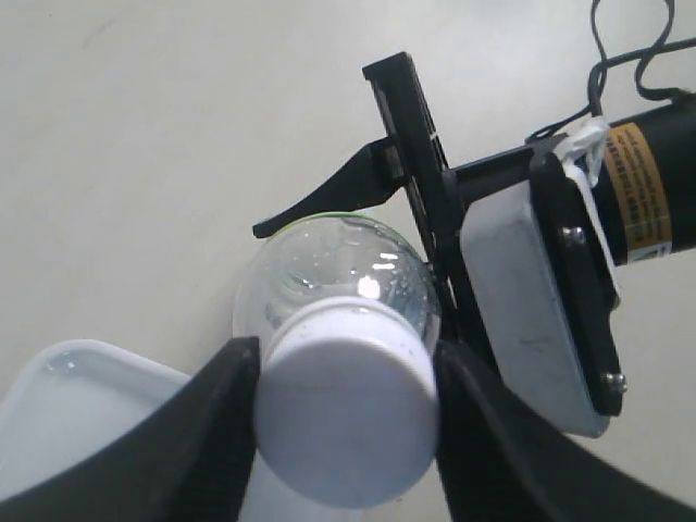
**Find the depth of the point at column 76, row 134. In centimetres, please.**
33.6 cm.

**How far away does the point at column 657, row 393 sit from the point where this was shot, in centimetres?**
36.6 cm.

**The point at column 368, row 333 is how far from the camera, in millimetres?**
103 mm.

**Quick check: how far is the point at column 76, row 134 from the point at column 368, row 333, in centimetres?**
30.1 cm.

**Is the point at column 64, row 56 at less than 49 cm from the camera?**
Yes.

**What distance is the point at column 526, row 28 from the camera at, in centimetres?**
46.2 cm.

